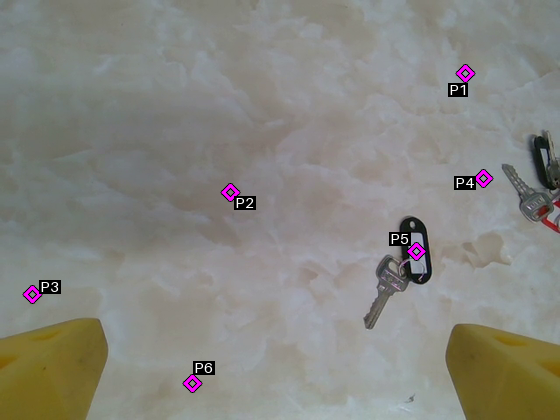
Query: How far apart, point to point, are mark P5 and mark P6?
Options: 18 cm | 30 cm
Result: 18 cm
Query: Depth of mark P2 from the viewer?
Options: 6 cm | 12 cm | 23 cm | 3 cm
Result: 23 cm
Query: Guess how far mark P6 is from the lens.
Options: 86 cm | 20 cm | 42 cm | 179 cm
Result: 20 cm
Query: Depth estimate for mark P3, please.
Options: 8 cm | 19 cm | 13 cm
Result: 19 cm
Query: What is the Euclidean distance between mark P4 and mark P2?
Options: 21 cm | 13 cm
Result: 21 cm
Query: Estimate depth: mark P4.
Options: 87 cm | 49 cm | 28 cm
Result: 28 cm
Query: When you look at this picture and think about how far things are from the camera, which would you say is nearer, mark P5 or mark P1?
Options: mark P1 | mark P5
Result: mark P5
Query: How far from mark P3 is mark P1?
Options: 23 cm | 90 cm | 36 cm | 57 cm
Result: 36 cm
